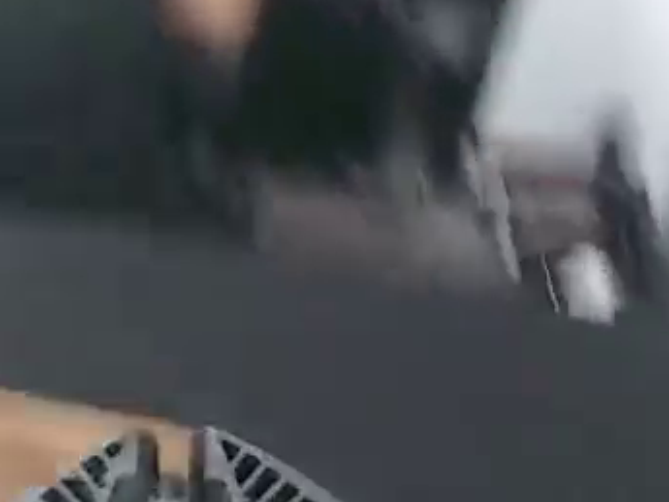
How much distance separates the camera from the spot at pixel 541,340? Answer in centimetres. Number only.
Answer:
42.9
Estimate depth: the spot at pixel 121,344. Answer in centimetres. Number only.
Answer:
39.6
What depth does the camera see the spot at pixel 524,473 at? Answer in centimetres. Number only.
Answer:
37.3
For this image, determine the depth of the spot at pixel 509,351. Answer in centimetres. Number only.
Answer:
42.1
i need the depth for the spot at pixel 28,239
Answer in centimetres. Number only.
Answer:
43.8
What is the Euclidean distance between the spot at pixel 538,479 and the spot at pixel 441,369? Answer in centimetres. Number only.
Answer:
6.5
Tell me the distance from the viewpoint to the spot at pixel 538,479. Answer in centimetres. Number only.
Answer:
37.2
